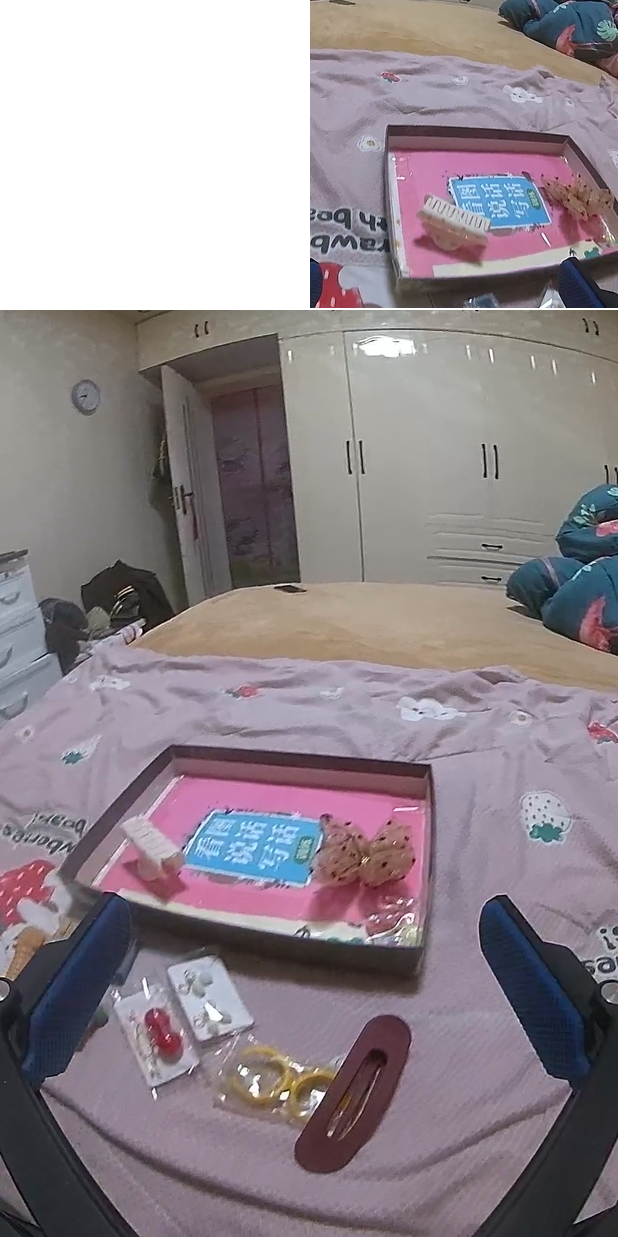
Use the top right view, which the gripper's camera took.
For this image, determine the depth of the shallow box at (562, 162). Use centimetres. 47.2 cm
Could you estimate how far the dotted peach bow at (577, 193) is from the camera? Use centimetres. 37.4 cm
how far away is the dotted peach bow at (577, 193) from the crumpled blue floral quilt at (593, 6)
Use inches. 43.5 in
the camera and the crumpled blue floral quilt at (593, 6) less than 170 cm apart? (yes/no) yes
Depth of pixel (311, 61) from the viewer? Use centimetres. 55.8 cm
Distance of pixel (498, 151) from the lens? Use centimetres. 45.1 cm
